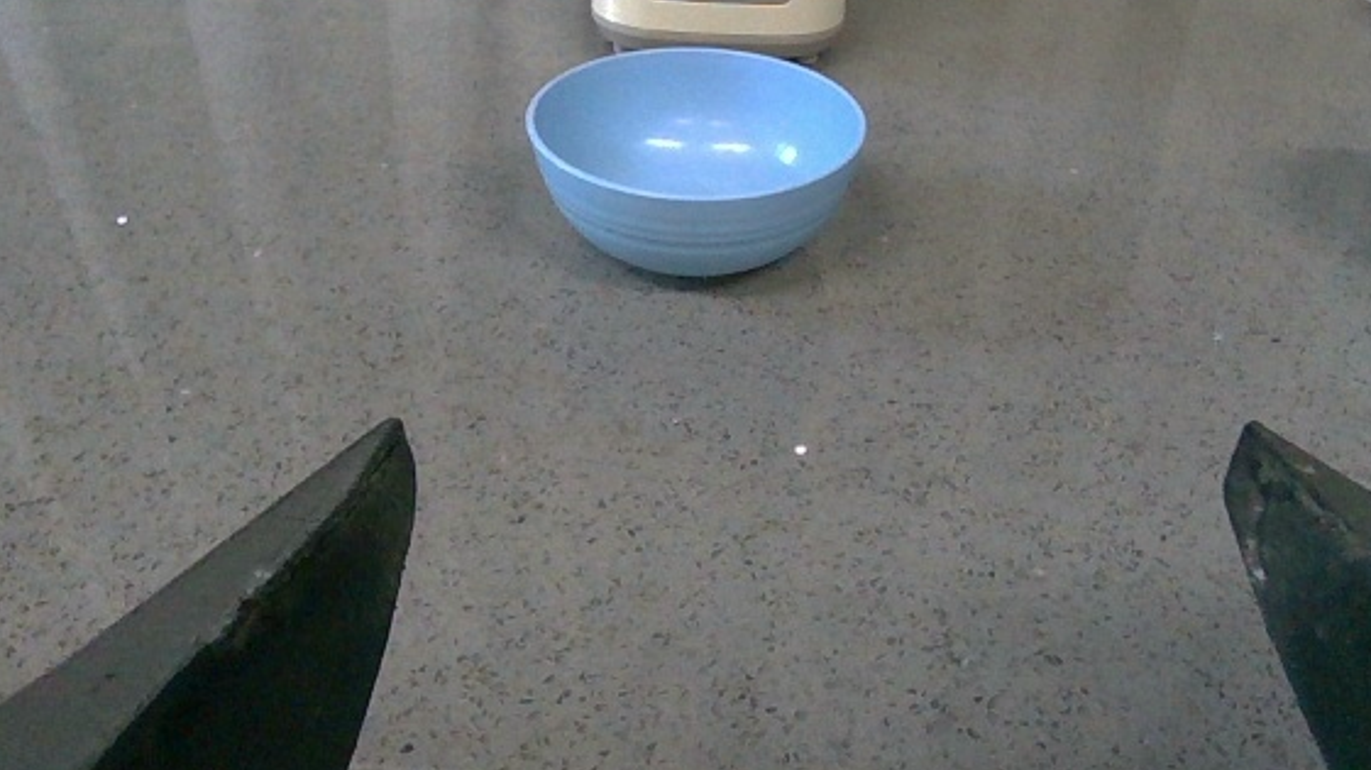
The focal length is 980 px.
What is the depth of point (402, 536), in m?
0.097
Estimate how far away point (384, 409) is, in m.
0.317
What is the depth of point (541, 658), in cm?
24.3
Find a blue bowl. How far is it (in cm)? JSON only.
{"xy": [697, 160], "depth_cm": 44.9}
